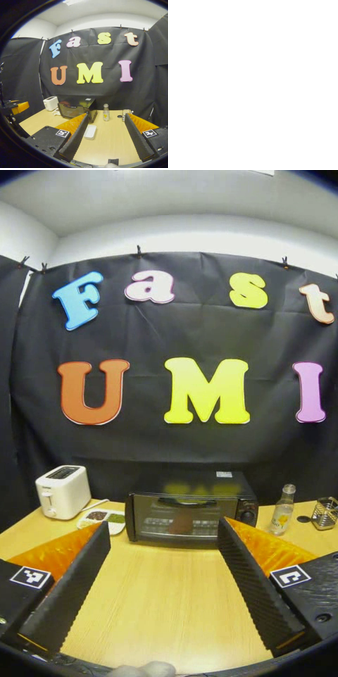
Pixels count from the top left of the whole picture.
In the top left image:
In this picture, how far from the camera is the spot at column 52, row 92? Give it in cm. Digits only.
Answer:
113.5
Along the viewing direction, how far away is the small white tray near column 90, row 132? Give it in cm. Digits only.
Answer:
43.2
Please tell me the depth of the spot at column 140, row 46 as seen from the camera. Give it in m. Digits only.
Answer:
0.637
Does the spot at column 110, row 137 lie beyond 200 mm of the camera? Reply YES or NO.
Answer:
YES.
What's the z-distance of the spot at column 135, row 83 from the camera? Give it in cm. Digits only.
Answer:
72.6
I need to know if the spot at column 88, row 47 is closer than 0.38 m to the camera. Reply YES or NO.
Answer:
NO.
